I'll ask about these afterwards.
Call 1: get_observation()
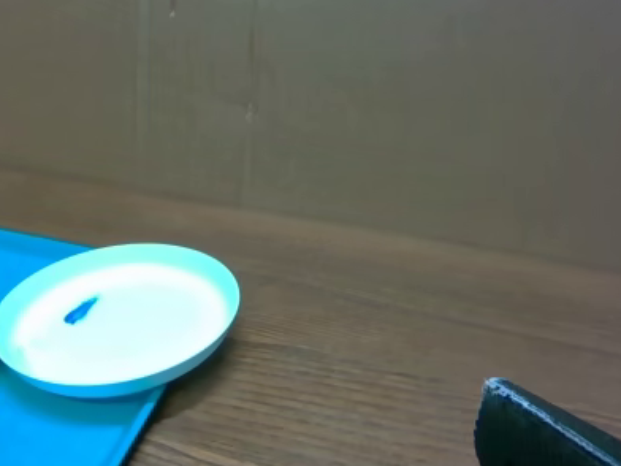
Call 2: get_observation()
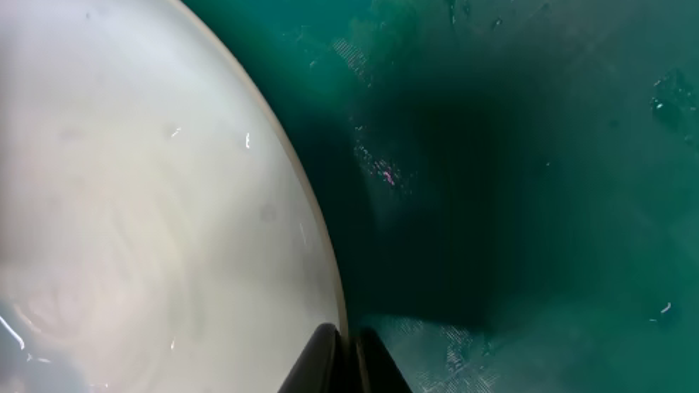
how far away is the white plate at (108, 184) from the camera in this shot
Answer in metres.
Around 0.119m.
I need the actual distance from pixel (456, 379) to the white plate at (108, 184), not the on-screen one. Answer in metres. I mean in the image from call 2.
Estimated: 0.100m.
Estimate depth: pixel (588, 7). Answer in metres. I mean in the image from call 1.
Depth: 0.513m.
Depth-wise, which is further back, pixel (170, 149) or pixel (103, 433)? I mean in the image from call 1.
It would be pixel (170, 149).
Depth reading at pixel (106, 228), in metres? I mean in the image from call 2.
The camera is 0.122m from pixel (106, 228).
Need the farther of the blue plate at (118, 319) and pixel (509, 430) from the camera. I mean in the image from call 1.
the blue plate at (118, 319)
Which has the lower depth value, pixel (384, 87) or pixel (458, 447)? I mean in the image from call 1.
Pixel (458, 447).
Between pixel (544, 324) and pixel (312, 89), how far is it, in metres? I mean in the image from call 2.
About 0.074m, straight-line.
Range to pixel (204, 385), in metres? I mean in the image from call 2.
The depth is 0.123m.
